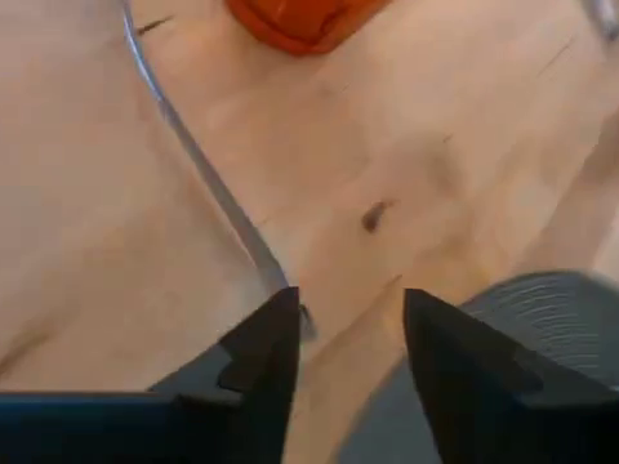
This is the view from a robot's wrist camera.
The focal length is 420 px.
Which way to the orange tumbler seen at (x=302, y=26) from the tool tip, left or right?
Left
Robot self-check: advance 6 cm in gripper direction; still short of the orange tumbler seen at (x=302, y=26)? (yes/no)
Yes
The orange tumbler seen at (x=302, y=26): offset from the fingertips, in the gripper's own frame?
1.4 cm left / 7.6 cm up / 7.8 cm forward
